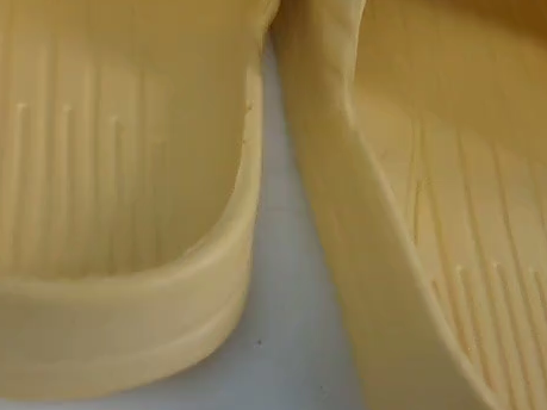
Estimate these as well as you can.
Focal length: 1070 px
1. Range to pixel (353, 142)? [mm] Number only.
236
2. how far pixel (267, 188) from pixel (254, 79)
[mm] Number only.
28
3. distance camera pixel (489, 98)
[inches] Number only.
11.0
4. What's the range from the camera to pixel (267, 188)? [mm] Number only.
254
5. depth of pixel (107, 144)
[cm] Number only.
22.8
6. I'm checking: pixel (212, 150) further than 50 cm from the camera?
no
